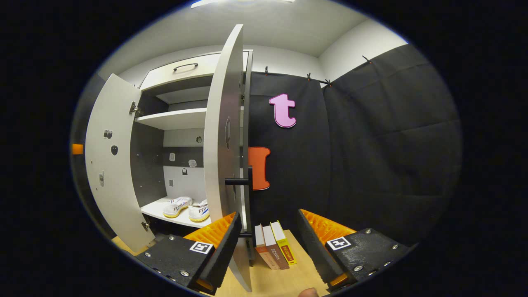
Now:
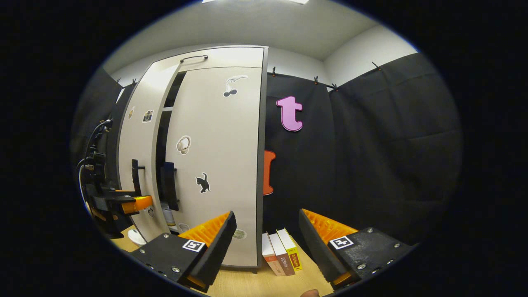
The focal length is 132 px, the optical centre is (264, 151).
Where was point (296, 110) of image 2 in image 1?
[289, 107]
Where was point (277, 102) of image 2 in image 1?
[270, 100]
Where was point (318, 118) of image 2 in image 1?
[311, 113]
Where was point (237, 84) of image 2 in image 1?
hidden
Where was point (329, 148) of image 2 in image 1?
[324, 143]
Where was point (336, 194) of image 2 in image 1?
[333, 188]
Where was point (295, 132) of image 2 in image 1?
[289, 128]
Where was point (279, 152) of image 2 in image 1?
[273, 148]
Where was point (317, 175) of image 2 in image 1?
[312, 169]
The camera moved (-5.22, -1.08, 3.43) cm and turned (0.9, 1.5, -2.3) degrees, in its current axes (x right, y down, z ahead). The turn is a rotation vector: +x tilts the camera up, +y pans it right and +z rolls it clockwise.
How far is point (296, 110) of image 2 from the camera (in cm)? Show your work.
Same point in image 1: (289, 107)
Lens distortion: too large to triangulate
Estimated depth ~ 82.9 cm
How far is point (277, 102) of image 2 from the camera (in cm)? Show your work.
Same point in image 1: (270, 100)
Lens distortion: too large to triangulate
Estimated depth ~ 79.4 cm
